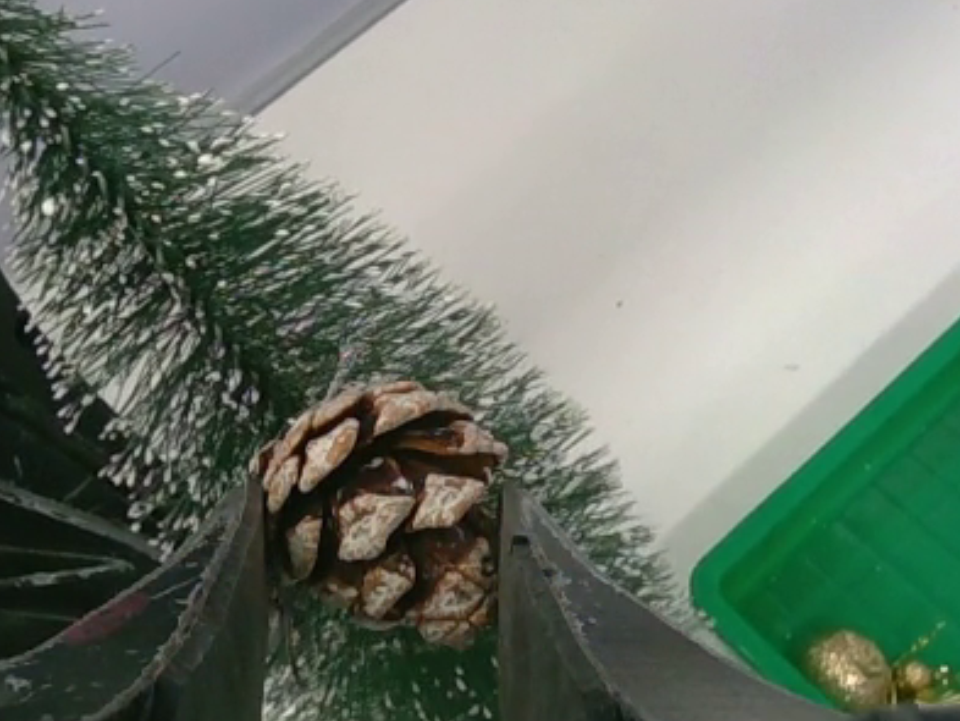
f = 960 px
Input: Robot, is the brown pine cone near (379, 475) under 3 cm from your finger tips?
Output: Yep
